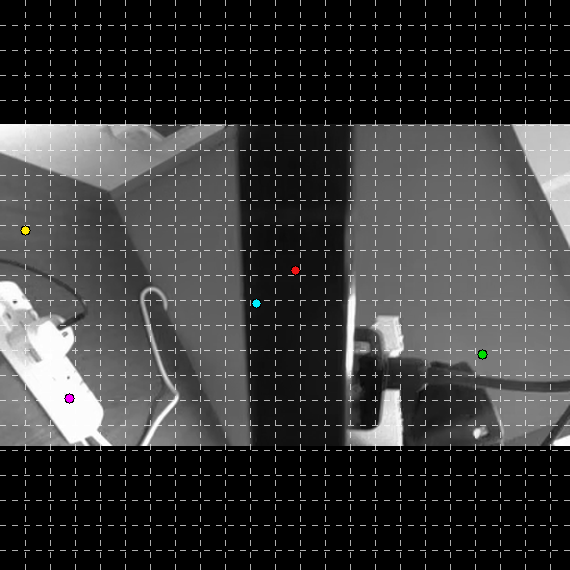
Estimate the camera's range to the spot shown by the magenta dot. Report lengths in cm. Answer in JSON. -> {"answer_cm": 53.7}
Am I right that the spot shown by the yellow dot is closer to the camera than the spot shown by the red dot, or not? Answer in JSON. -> {"answer": false}
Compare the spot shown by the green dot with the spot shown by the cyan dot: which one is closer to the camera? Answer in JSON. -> {"answer": "spot shown by the cyan dot"}
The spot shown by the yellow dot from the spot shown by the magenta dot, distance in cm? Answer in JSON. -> {"answer_cm": 26.7}
